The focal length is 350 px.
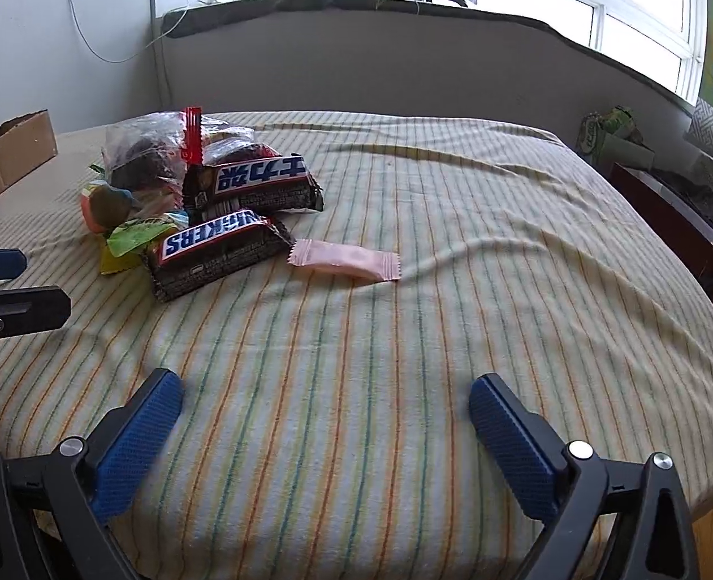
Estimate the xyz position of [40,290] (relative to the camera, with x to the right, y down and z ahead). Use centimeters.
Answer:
(-12.5, 0.2, 9.7)

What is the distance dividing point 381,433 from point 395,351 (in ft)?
0.109

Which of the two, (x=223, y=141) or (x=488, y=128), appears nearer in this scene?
(x=223, y=141)

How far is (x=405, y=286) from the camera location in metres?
0.149

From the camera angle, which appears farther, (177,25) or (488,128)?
(177,25)

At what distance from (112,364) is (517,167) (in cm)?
32.1

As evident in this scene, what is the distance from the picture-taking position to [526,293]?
15.1cm

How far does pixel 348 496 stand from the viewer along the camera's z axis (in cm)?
8.5

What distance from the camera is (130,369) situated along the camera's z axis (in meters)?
0.106

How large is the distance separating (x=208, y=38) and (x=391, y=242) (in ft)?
2.604

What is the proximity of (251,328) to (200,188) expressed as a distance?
9.4 centimetres

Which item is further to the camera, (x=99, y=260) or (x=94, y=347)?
(x=99, y=260)

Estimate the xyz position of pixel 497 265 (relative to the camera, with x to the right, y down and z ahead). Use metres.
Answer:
(0.071, -0.012, 0.165)

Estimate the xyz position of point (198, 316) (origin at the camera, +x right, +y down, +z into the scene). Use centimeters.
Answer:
(-6.3, 1.1, 12.9)

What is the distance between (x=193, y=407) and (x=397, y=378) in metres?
0.069

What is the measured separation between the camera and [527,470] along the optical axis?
0.236ft

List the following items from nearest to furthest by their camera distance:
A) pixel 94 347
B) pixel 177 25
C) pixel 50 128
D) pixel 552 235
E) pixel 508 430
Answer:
pixel 508 430
pixel 94 347
pixel 552 235
pixel 50 128
pixel 177 25

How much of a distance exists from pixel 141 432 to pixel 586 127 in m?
0.964

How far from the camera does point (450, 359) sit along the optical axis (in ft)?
0.403

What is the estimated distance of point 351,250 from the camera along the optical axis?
160 mm

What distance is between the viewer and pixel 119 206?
5.93 inches

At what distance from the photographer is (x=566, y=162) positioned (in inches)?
11.77

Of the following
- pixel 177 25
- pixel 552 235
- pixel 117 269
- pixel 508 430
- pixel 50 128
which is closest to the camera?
pixel 508 430
